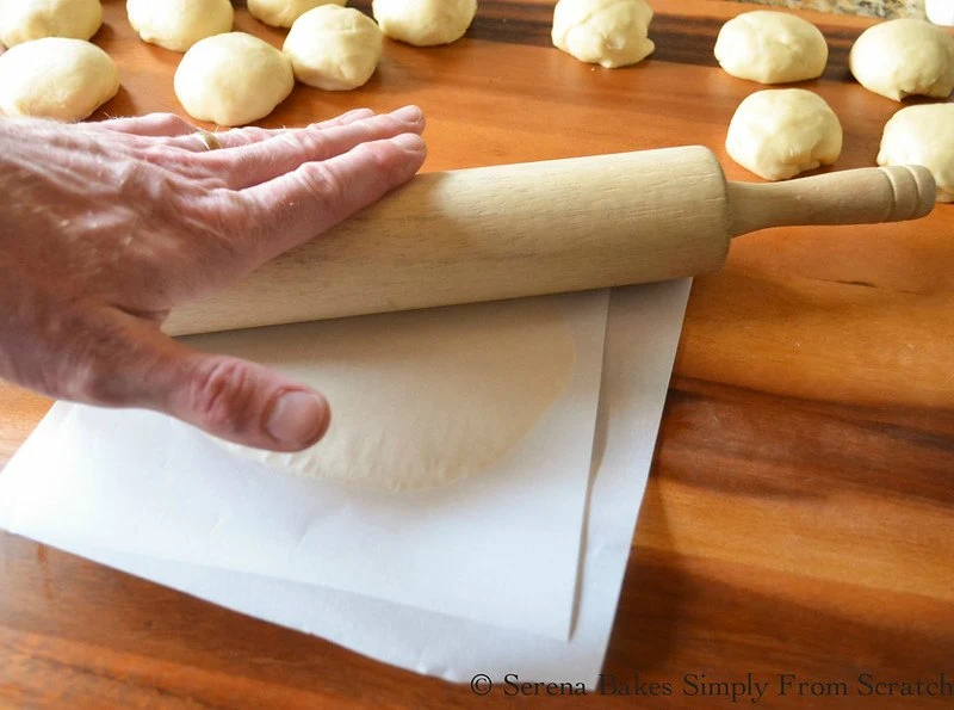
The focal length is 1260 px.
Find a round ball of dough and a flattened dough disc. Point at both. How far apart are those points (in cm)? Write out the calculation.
Round ball of dough: pixel (233, 79), depth ~ 53.3 cm
Flattened dough disc: pixel (417, 387), depth ~ 44.3 cm
Offset across the image ~ 15.2 cm
Depth offset = 53.3 - 44.3 = 9.0 cm
Distance = sqrt(offset across the image**2 + depth offset**2) = sqrt(15.2**2 + 9.0**2) = 17.7 cm
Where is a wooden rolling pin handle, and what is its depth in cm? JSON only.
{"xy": [832, 199], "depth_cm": 45.7}
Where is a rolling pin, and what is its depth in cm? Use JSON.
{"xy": [540, 236], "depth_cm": 43.7}
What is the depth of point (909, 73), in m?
0.548
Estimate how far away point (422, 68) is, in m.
0.586
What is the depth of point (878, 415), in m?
0.440
